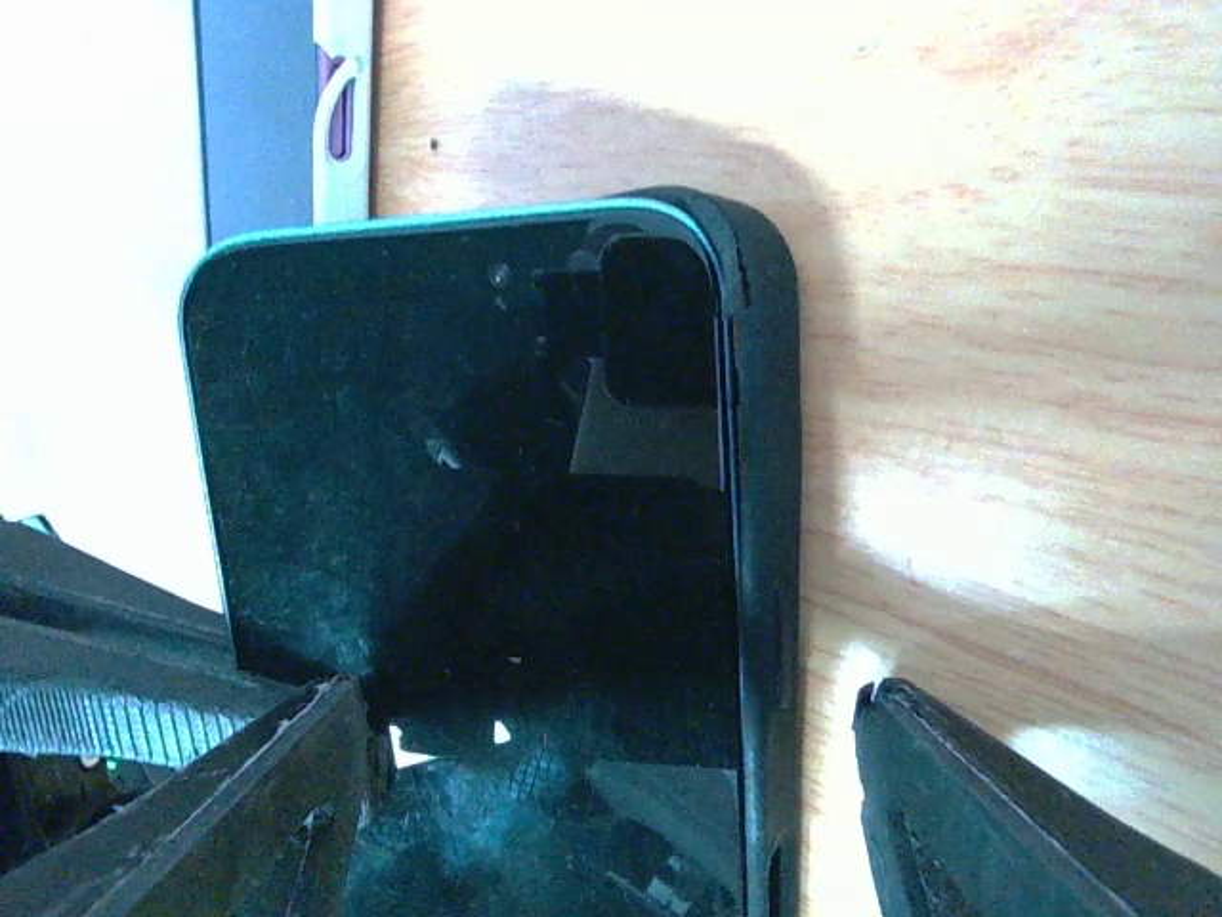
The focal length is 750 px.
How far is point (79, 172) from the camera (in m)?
0.330
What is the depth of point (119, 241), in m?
0.301
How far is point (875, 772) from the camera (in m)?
0.089
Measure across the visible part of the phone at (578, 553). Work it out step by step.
True size ≈ 7.8 cm
Opposite edges: (216, 553), (797, 553)
Size in pixels = 797 - 216 = 581 px
